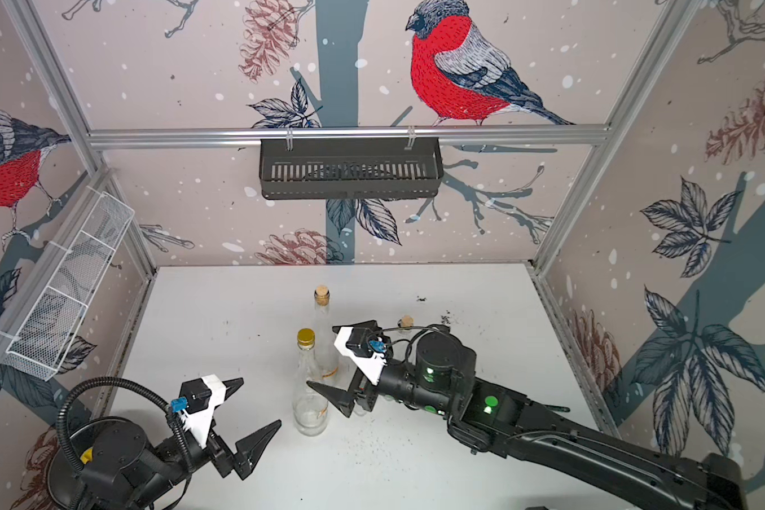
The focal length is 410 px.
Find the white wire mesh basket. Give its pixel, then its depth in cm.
(36, 351), 72.8 cm
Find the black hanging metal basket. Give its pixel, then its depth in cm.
(290, 168), 95.2 cm
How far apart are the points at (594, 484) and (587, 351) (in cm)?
70.5
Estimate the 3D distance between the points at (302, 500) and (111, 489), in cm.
46.6
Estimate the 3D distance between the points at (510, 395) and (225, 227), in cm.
89.7
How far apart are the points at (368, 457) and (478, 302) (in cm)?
54.9
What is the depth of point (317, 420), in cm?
89.8
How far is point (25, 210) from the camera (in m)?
0.778
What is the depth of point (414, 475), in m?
0.852
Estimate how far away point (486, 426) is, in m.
0.503
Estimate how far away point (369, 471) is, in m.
0.856
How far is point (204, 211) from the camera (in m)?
1.124
